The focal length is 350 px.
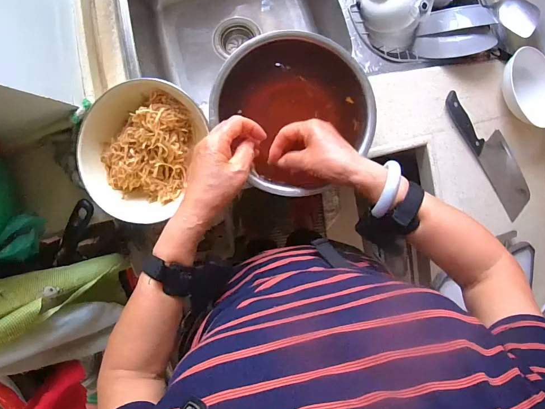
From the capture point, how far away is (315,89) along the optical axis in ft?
1.662

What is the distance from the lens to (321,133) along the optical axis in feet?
1.343

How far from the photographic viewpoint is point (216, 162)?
35.7cm

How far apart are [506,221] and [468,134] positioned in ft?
0.629

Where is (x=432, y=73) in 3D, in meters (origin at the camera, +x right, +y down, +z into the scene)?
(0.288, -0.221, 0.531)

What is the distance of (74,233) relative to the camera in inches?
20.51

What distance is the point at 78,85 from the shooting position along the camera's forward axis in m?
0.451

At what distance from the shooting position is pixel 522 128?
52.5 centimetres

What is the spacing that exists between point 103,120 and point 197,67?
0.322 meters

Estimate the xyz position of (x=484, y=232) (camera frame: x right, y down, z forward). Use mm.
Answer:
(252, 37, 353)

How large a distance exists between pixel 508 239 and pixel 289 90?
49.3cm

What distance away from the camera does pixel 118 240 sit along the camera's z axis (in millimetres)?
627

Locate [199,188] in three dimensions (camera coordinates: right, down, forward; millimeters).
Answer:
(-76, -17, 354)

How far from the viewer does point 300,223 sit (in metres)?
1.271

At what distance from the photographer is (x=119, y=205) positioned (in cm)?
47.7
